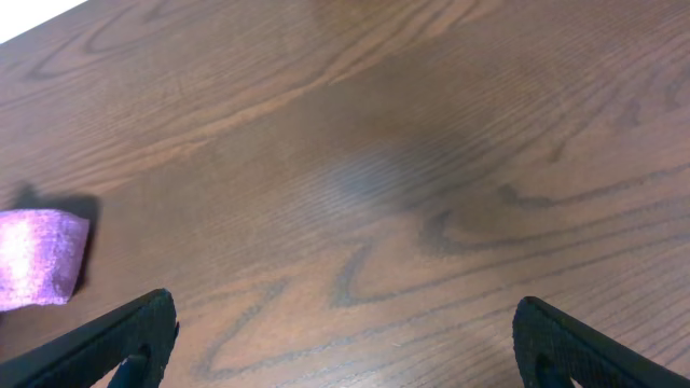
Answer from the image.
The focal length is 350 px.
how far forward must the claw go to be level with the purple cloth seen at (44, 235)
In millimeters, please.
It's 221 millimeters.
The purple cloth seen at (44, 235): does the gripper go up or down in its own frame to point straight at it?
Shift down.
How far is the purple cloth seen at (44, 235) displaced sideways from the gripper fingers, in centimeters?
29.7 centimeters to the left, more or less.
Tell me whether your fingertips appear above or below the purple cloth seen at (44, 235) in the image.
In the image, the fingertips are below the purple cloth seen at (44, 235).
